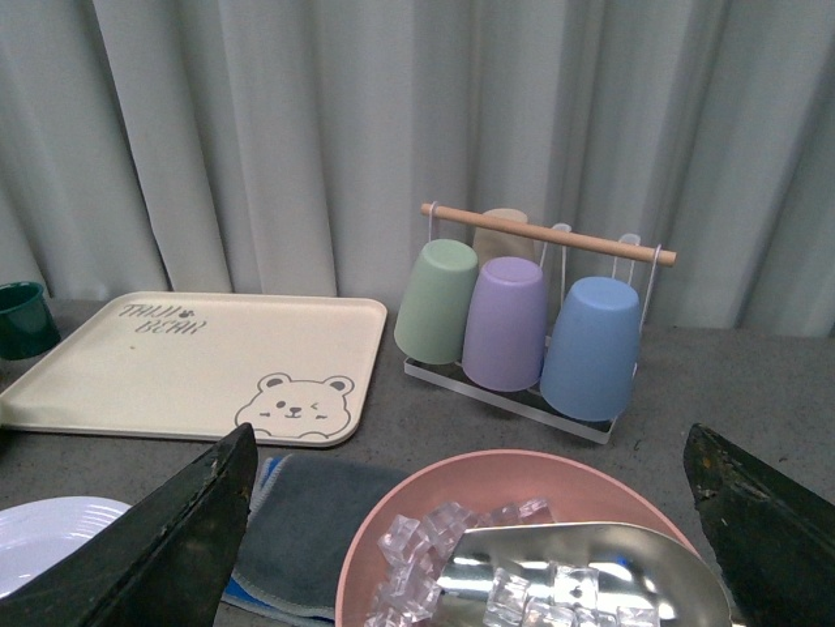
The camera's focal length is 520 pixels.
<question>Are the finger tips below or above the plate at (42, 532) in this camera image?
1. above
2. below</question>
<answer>1</answer>
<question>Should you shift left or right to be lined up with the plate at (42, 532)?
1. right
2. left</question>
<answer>2</answer>
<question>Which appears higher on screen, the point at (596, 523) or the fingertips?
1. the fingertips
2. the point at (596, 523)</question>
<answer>1</answer>
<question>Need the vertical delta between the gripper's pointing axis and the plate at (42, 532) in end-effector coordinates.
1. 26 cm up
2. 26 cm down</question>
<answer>2</answer>
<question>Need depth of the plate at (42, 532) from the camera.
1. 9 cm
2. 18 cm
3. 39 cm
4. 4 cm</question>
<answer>3</answer>
